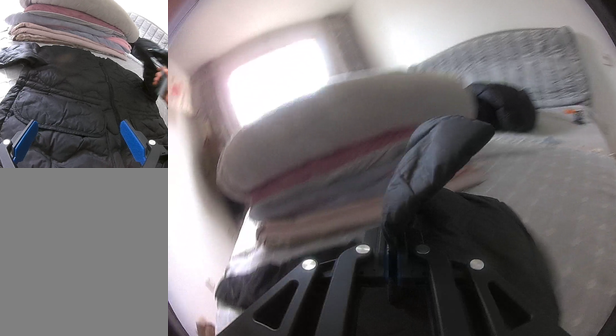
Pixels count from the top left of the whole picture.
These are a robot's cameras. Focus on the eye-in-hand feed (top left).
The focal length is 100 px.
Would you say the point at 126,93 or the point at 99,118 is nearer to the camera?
the point at 99,118

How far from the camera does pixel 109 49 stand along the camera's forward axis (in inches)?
27.85

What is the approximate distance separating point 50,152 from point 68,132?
0.164 ft

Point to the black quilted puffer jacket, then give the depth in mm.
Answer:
(72,102), 224 mm

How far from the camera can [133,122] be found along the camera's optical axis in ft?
0.883

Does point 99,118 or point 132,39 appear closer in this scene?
point 99,118

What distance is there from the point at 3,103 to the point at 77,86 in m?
0.201

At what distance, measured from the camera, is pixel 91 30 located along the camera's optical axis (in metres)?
0.618

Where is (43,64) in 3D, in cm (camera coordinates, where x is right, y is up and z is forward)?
(-12.4, 6.3, 29.4)

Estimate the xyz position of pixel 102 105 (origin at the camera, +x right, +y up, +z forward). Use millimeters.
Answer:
(51, -60, 275)

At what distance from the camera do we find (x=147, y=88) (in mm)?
428

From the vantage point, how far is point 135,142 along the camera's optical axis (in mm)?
70

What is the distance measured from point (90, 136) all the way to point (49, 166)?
95 mm

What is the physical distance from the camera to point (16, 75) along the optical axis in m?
0.253

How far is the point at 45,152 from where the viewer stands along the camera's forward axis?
0.413 ft

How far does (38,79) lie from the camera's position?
0.251 m

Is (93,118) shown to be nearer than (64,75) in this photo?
Yes

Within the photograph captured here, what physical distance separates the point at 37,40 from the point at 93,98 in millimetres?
463
